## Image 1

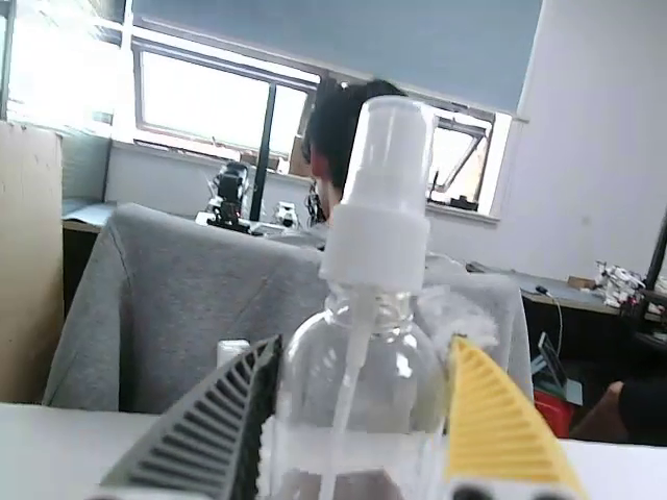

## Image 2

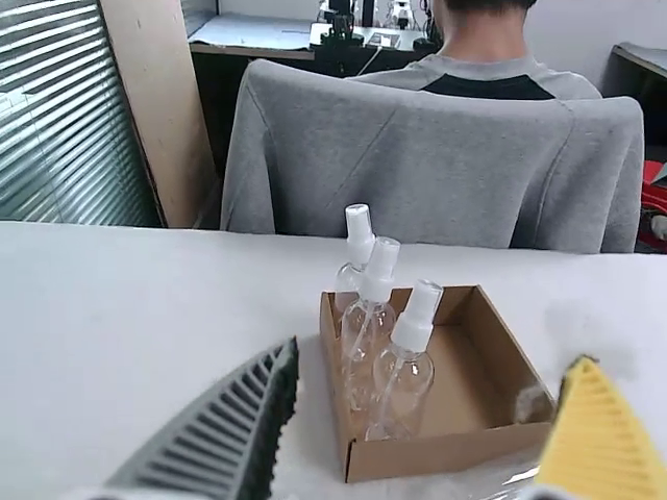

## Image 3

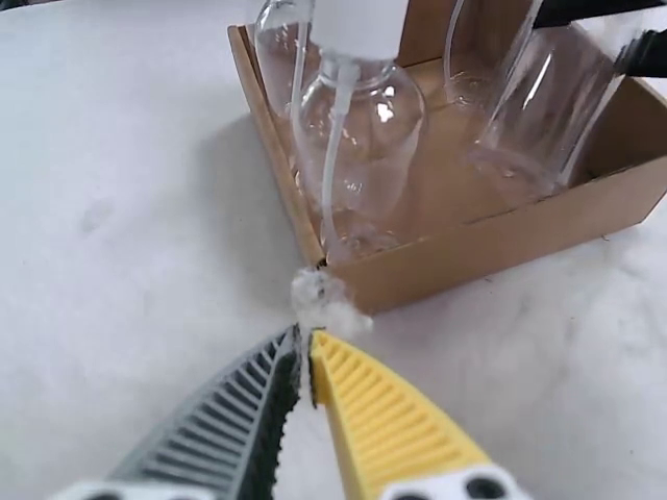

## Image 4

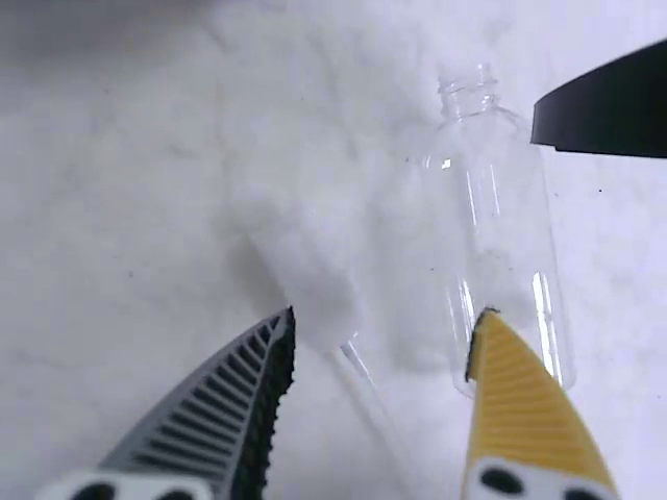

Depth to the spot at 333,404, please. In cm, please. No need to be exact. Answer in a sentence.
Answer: The depth of the spot at 333,404 is 17 cm.
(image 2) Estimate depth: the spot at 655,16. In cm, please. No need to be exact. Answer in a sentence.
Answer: As far as I can tell, the spot at 655,16 is 208 cm from the camera.
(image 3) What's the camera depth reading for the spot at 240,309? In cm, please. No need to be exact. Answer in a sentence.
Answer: Relative to the camera, the spot at 240,309 sits at a depth of 21 cm.
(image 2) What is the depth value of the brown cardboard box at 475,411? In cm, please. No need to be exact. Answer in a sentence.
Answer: From the lens, the brown cardboard box at 475,411 is about 39 cm away.
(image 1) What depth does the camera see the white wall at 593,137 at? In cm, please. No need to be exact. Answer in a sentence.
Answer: Measured from the camera, the white wall at 593,137 is 255 cm away.
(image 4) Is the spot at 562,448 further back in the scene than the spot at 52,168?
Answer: No
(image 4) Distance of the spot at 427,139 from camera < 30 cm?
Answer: Yes
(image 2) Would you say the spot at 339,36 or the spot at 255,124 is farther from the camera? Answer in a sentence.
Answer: As for the spot at 339,36 and the spot at 255,124, the farther away is the spot at 339,36.
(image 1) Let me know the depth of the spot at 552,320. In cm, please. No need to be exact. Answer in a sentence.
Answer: The distance between the camera and the spot at 552,320 comes out to 202 cm.
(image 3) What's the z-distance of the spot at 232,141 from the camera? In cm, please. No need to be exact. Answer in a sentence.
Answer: The spot at 232,141 has a depth from the camera of 27 cm.
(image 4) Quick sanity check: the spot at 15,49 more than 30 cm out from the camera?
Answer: No
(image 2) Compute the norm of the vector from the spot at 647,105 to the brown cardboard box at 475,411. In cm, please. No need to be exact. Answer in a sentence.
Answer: A string stretched from the spot at 647,105 to the brown cardboard box at 475,411 would measure 230 cm.
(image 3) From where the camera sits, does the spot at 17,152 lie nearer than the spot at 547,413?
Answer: No
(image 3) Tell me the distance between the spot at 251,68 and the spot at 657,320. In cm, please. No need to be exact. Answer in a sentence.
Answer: In the real scene, the spot at 251,68 and the spot at 657,320 are separated by 21 cm, point to point.
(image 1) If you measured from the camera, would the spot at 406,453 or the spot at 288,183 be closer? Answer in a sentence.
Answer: Between the spot at 406,453 and the spot at 288,183, the lens is nearest to the spot at 406,453.
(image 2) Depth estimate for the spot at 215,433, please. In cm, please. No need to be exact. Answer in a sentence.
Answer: The spot at 215,433 sits 9 cm from the camera.
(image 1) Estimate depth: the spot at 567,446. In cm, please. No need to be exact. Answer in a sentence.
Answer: The z-distance from the camera to the spot at 567,446 is 56 cm.
